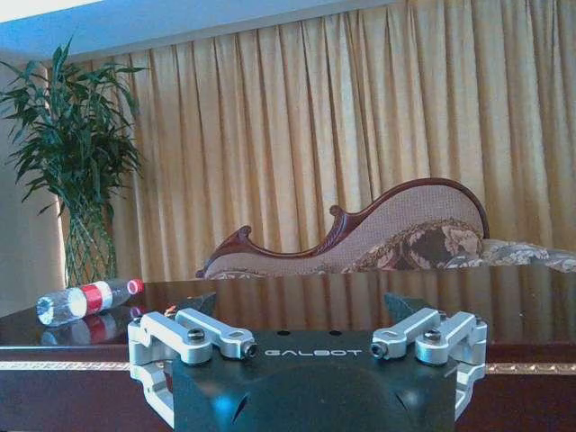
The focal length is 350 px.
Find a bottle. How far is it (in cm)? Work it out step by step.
Position in the image: (85, 300)
Edge pixels: (86, 284), (93, 313)
Span in pixels = sqrt((93 - 86)^2 + (313 - 284)^2) = 30 px
Physical span: about 5.8 cm
Depth = focal length * physical span / span in pixels = 350 * 5.8 / 30 = 67.7 cm
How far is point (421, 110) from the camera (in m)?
2.46
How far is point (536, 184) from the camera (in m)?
2.32
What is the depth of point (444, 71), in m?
2.43
